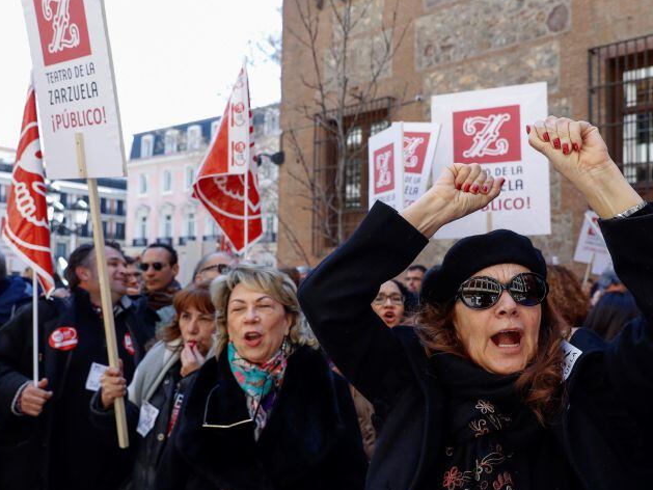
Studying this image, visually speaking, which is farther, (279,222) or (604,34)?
(279,222)

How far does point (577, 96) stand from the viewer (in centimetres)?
1007

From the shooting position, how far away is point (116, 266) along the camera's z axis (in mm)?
5403

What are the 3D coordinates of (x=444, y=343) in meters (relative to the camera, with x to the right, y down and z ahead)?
(0.37, 0.31, 2.28)

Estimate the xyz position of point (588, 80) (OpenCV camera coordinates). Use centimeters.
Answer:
(360, -226, 997)

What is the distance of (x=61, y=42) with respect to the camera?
167 inches

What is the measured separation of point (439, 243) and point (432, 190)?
9.48m

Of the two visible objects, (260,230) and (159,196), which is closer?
(260,230)

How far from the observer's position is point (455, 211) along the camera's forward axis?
2.22m

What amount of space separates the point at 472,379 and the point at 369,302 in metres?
0.38

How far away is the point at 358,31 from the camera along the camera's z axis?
1263 cm

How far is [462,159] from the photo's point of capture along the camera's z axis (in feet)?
18.7

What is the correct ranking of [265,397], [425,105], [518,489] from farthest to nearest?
[425,105] > [265,397] > [518,489]

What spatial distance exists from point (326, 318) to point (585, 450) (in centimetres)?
78

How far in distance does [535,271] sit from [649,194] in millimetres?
7990

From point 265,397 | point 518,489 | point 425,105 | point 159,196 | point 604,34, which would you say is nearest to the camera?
point 518,489

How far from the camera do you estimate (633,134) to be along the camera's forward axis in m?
9.71

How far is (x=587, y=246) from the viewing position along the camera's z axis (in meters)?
8.63

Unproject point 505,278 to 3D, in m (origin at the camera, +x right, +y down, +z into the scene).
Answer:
(0.54, 0.10, 2.19)

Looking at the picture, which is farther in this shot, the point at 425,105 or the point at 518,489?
the point at 425,105

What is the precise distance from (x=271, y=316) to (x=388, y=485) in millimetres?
1477

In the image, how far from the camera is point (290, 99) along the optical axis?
13.7 m

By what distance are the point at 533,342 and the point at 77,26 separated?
3.18 meters
